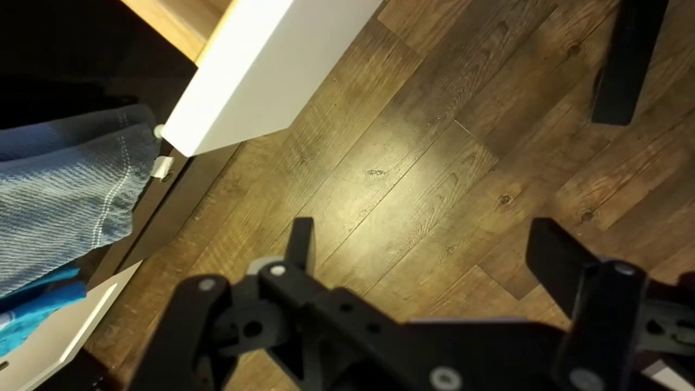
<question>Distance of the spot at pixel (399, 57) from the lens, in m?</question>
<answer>The camera is 0.971 meters from the spot at pixel (399, 57).</answer>
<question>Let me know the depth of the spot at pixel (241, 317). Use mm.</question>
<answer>Depth: 111 millimeters.</answer>
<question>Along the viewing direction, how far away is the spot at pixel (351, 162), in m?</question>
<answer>It's about 1.066 meters away.</answer>
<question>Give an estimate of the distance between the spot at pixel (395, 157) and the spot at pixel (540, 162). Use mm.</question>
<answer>I get 351 millimeters.</answer>
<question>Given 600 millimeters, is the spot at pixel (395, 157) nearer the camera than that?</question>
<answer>no</answer>
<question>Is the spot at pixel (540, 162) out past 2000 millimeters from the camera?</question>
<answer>no</answer>
